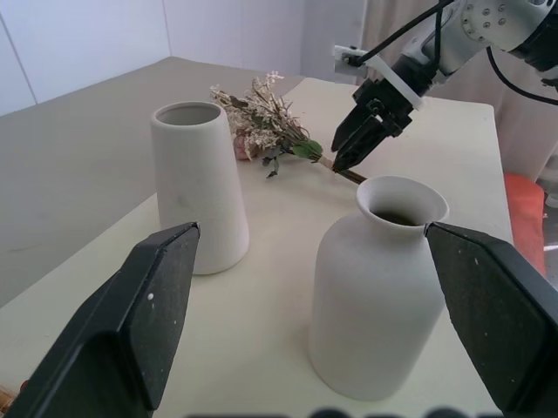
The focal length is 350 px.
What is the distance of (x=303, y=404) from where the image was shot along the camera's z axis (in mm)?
219

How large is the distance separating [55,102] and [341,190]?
0.57 metres

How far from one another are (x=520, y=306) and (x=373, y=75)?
0.36 meters

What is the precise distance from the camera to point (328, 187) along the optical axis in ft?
1.38

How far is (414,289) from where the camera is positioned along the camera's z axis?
16.9cm

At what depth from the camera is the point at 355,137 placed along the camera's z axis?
385 millimetres

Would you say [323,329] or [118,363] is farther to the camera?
[323,329]

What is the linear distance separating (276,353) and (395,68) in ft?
1.01

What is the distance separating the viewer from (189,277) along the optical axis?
92mm

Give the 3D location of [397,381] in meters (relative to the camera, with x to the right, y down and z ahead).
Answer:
(0.073, 0.107, 0.214)

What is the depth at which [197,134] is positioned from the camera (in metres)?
0.24

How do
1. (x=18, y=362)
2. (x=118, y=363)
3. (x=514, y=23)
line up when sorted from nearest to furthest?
1. (x=118, y=363)
2. (x=18, y=362)
3. (x=514, y=23)

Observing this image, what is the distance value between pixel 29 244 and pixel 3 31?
435 mm

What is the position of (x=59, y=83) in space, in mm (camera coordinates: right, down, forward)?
(-422, -247, 645)

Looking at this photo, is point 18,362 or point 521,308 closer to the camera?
point 521,308

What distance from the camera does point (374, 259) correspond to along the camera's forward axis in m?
0.17

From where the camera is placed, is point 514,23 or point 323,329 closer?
point 323,329

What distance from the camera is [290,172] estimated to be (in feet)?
1.46

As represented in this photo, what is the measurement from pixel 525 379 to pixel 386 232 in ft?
0.34

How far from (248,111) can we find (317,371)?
0.33m

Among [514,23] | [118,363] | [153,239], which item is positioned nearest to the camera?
[118,363]

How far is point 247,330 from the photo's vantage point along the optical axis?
0.851 feet

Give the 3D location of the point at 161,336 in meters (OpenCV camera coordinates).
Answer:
(-0.025, 0.026, 0.072)
